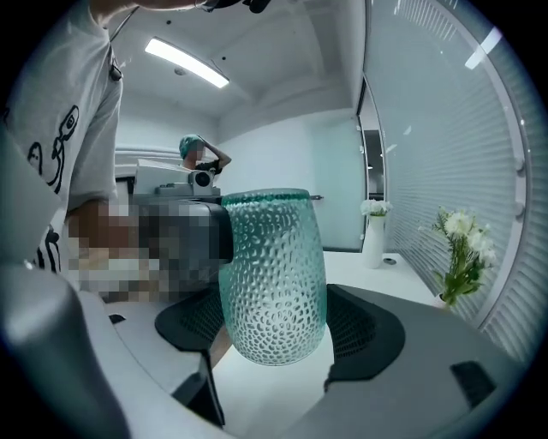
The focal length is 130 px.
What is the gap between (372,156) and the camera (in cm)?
174.9

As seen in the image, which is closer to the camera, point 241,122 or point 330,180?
point 330,180

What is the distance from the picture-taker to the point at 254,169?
2505 mm

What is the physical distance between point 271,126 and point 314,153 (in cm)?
102.0

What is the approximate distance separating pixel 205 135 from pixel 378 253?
3644 millimetres

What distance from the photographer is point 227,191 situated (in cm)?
293.1

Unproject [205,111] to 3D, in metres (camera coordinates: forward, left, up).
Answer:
(2.272, 1.633, 2.572)

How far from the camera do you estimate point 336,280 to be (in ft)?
1.519

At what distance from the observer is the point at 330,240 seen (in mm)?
2184

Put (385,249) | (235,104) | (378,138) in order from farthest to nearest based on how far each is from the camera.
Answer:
(235,104) → (378,138) → (385,249)

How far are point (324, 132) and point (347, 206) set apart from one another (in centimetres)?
127.9

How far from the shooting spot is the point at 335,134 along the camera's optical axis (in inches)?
68.94

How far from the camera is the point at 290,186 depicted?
7.473 feet

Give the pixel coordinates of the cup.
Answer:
(272, 275)

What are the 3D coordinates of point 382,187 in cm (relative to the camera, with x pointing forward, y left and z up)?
(179.5, -184.5, 56.5)

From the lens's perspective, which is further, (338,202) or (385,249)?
(338,202)

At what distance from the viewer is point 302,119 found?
1915 millimetres

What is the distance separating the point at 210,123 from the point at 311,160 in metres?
2.651
